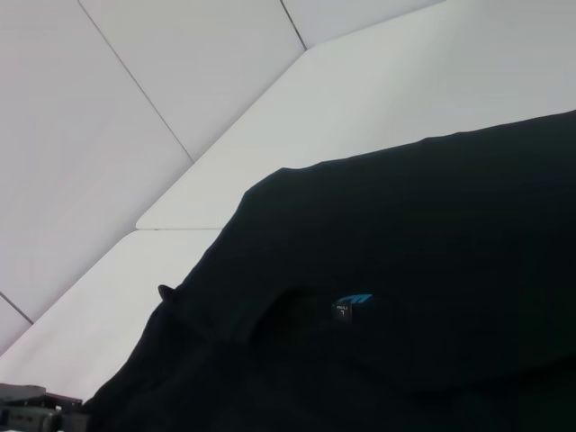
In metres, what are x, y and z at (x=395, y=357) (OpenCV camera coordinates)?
(0.074, 0.102, 0.397)

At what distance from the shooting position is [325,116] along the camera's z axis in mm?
868

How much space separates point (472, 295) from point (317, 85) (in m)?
0.69

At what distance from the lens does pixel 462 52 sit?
784mm

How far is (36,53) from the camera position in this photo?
83.8 centimetres

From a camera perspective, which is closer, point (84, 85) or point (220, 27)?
point (84, 85)

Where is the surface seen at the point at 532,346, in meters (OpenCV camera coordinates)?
(0.150, 0.082, 0.347)

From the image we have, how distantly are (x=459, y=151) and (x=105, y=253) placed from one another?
0.61 metres

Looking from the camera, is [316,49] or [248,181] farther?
[316,49]

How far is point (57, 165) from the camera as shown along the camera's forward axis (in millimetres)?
863

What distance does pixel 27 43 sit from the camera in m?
0.83

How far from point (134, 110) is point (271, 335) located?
60.3 cm

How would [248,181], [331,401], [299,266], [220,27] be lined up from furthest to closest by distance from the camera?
[220,27] → [248,181] → [299,266] → [331,401]

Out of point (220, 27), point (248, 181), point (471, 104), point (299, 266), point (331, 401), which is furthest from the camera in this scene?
point (220, 27)

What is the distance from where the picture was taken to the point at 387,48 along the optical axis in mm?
973

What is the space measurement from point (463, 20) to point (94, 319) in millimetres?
716

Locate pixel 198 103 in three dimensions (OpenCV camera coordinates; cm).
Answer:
(-18.2, -21.8, 104.7)

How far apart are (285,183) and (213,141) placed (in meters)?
0.39

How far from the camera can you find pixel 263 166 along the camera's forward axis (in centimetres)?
83.9

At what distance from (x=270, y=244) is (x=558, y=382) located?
362 mm

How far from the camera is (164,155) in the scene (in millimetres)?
996

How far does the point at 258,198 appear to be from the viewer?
0.74 meters
